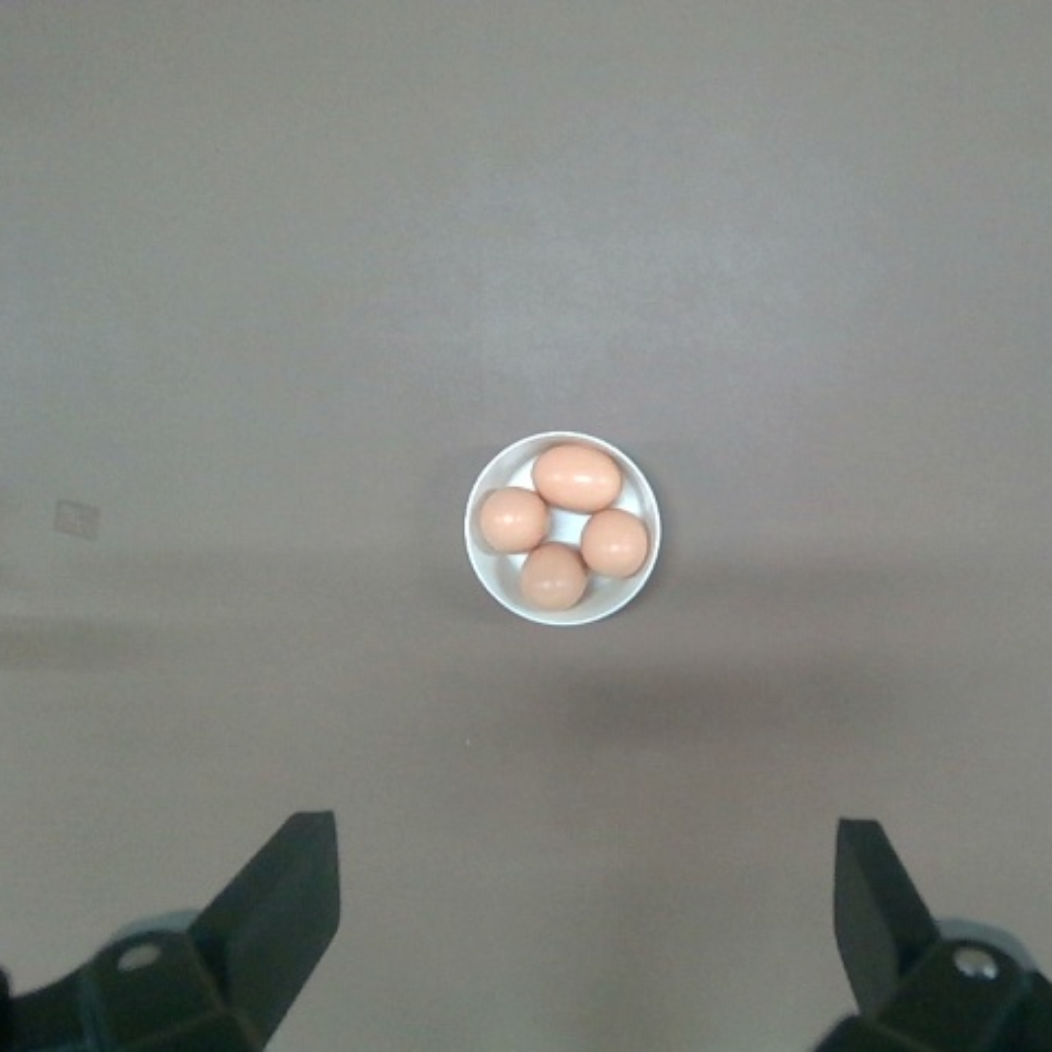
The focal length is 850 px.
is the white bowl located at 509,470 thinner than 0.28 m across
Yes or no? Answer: yes
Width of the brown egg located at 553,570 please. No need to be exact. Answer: 4 cm
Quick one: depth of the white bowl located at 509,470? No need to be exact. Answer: 53 cm
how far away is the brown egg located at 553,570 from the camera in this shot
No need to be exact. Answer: 52 cm
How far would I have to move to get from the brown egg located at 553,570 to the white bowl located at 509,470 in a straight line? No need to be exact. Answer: 7 cm
